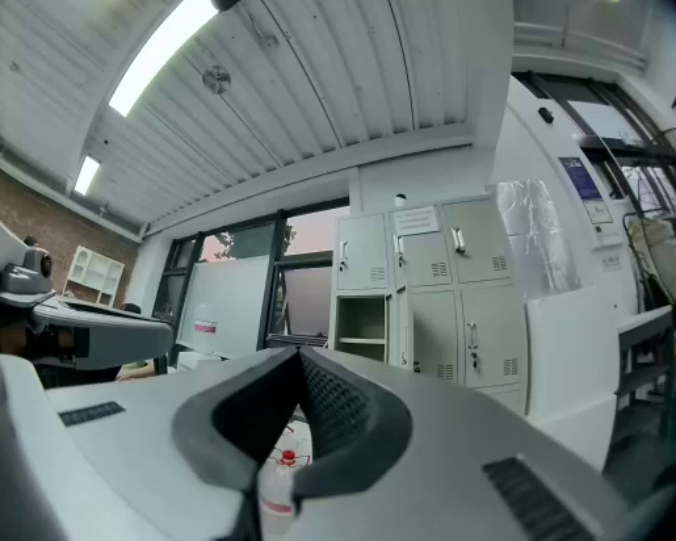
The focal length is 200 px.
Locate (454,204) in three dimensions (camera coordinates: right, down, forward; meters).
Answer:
(0.617, -0.328, 0.952)

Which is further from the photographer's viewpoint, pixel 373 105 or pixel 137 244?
pixel 137 244

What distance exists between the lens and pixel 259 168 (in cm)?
197.9

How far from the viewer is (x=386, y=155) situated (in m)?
1.663

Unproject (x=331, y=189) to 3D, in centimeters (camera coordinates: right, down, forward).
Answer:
(-5.3, -84.2, 197.5)

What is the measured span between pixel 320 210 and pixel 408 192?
101.9 centimetres

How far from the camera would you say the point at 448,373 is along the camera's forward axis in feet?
2.472

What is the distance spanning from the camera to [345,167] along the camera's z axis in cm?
177.3

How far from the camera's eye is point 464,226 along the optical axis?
90.8 cm

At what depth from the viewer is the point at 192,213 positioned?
2.437 meters

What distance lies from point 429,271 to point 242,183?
234.5 centimetres

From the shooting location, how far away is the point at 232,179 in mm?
2094

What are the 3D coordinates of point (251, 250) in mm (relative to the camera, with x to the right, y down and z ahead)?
(-1085, -246, 2328)

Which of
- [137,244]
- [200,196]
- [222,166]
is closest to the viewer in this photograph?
[222,166]

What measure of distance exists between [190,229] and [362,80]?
10.538 ft

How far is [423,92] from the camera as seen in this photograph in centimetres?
121.2

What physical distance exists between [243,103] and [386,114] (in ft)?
4.088

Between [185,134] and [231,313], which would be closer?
[185,134]

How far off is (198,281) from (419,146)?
3202mm

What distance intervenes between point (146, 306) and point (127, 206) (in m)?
1.911

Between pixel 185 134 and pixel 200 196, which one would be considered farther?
pixel 200 196

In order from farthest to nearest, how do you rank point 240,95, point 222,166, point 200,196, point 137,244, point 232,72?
point 137,244
point 200,196
point 222,166
point 240,95
point 232,72

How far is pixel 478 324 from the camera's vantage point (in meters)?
0.773
